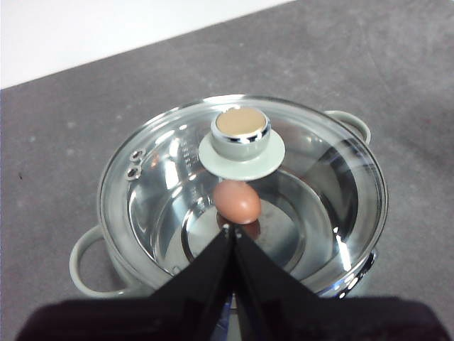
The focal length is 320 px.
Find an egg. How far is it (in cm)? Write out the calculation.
Location: (237, 202)
Edges: (214, 202), (260, 202)
Size in pixels = 260 - 214 = 46 px
True size: about 4.2 cm
Depth = focal length * true size / size in pixels = 320 * 4.2 / 46 = 29.2 cm
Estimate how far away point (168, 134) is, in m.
0.35
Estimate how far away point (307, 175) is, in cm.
35.8
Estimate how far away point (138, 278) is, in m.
0.23
